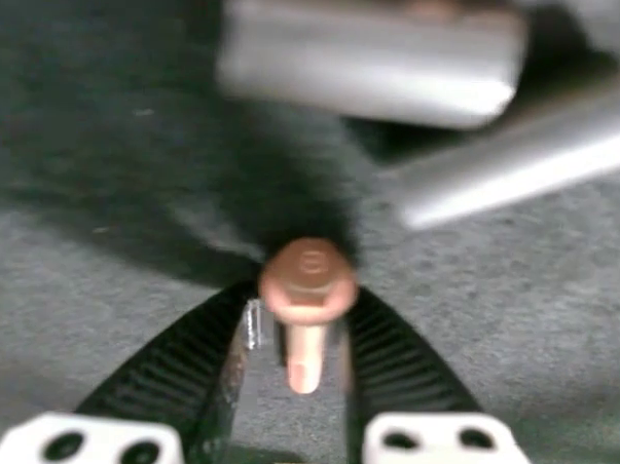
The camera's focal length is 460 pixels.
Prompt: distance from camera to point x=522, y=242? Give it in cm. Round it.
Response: 10 cm

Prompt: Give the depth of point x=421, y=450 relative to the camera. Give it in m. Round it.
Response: 0.07 m

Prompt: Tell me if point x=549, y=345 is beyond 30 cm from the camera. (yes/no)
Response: No

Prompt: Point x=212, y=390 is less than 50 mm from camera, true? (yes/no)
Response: No

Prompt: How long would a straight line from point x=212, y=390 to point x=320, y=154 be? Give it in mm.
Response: 50 mm

